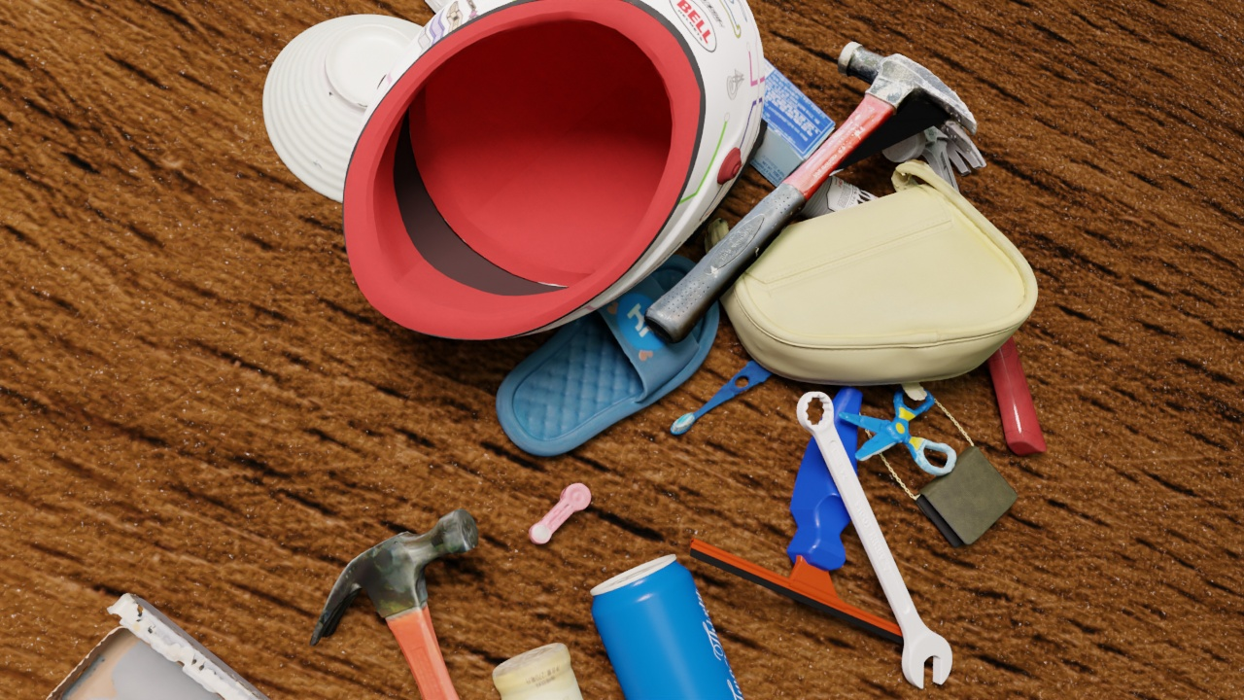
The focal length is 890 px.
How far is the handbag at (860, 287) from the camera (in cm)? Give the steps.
Endpoints: (774, 373), (959, 190)
True span ≈ 21.5 cm
Span in the image = √((959 − 774)² + (373 − 190)²) = 260 px
Distance = focal length × true span / span in the image = 890 × 21.5 / 260 = 73.6 cm
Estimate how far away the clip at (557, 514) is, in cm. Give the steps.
Endpoints: (529, 539), (588, 487)
True span ≈ 5.9 cm
Span in the image = √((588 − 529)² + (539 − 487)²) = 79 px
Distance = focal length × true span / span in the image = 890 × 5.9 / 79 = 66.5 cm
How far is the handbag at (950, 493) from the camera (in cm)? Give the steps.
Endpoints: (855, 411), (972, 543)
True span ≈ 15.4 cm
Span in the image = √((972 − 855)² + (543 − 411)²) = 176 px
Distance = focal length × true span / span in the image = 890 × 15.4 / 176 = 77.9 cm
